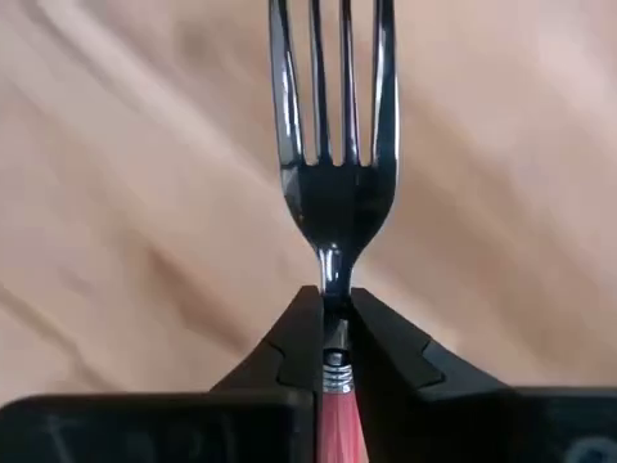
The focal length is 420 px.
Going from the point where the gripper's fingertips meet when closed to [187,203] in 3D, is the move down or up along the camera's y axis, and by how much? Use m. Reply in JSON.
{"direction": "up", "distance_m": 0.028}

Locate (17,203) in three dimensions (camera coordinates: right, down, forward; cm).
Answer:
(-9.8, -0.9, 13.7)

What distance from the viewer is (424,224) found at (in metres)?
0.14

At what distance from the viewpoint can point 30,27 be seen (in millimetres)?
129

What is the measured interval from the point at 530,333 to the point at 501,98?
8.4 centimetres

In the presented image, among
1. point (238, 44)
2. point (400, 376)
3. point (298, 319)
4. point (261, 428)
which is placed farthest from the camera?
point (238, 44)

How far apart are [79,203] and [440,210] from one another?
12.2 cm

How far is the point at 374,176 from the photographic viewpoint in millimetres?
99

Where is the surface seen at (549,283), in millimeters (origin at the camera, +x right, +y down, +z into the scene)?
(86, 19, 150)

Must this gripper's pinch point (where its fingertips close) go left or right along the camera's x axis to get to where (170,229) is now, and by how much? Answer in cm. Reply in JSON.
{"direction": "left", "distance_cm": 5.5}

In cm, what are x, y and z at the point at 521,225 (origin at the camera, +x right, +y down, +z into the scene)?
(7.4, -0.2, 14.6)

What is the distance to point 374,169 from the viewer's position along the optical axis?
0.10 meters

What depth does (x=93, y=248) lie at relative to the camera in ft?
0.46

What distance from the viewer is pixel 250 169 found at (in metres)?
0.14

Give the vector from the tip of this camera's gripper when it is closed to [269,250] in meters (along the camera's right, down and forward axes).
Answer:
(-0.021, -0.013, 0.034)

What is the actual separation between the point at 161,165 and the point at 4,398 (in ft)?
0.34

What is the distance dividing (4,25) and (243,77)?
77 millimetres

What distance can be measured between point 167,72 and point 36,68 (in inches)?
1.65

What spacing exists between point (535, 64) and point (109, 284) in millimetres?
161

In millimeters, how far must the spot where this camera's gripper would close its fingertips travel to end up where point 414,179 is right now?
56

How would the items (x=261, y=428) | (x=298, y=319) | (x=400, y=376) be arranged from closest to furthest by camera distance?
1. (x=261, y=428)
2. (x=400, y=376)
3. (x=298, y=319)

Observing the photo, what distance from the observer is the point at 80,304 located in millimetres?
142

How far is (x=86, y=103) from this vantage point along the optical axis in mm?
133

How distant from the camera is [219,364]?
0.15m

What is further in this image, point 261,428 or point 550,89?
point 550,89

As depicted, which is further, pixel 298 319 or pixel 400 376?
pixel 298 319
